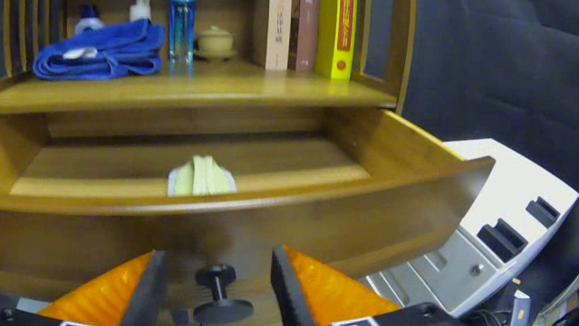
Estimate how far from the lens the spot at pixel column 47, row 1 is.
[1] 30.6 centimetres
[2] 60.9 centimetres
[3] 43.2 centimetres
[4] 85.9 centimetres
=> [1] 30.6 centimetres
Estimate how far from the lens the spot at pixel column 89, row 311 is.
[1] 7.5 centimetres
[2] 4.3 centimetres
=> [1] 7.5 centimetres
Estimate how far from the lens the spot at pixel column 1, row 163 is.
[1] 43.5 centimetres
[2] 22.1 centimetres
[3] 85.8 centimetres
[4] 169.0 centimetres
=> [2] 22.1 centimetres
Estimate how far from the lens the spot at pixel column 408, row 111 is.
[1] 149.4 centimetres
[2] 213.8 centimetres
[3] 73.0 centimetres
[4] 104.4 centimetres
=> [4] 104.4 centimetres
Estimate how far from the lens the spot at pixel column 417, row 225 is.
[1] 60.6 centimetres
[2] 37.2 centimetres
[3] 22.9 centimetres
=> [3] 22.9 centimetres
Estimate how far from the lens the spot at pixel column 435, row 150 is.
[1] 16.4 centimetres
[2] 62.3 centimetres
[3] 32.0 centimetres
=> [3] 32.0 centimetres
